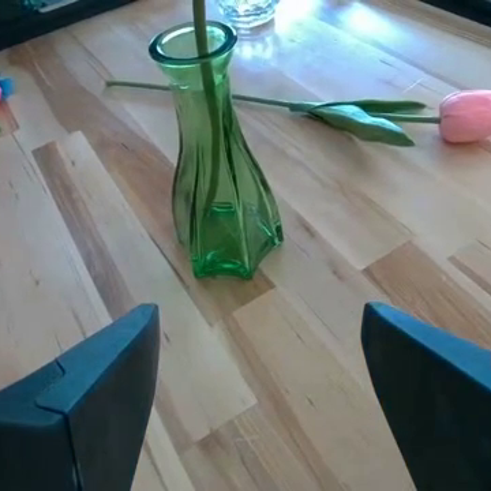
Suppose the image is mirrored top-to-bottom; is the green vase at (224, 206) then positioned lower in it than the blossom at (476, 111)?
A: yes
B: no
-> B
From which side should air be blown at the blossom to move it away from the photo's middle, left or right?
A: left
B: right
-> A
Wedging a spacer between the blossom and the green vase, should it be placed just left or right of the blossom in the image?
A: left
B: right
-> A
